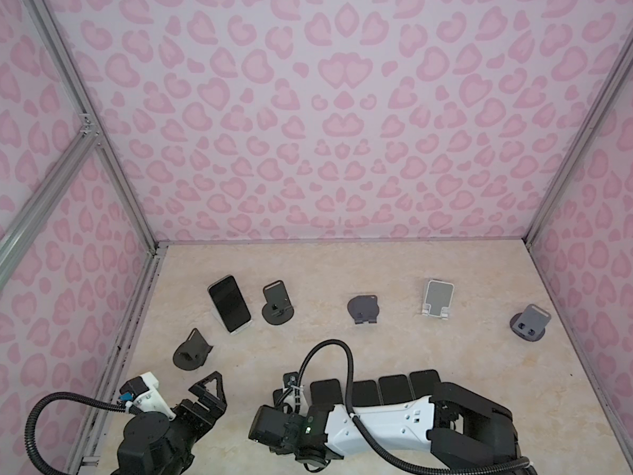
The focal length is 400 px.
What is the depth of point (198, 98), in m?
0.923
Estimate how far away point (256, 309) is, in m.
1.066
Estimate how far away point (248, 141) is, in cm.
100.8
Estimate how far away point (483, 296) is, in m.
1.107
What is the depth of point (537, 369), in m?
0.963
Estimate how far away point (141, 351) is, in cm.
99.9
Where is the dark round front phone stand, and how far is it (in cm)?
(192, 354), 92.2 cm
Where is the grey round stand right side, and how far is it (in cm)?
(529, 325), 99.6 cm
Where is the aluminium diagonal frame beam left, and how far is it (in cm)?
(54, 182), 79.1 cm
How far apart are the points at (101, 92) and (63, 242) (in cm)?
35.2
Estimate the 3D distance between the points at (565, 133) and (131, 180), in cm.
114.4
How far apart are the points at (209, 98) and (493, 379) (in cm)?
94.2
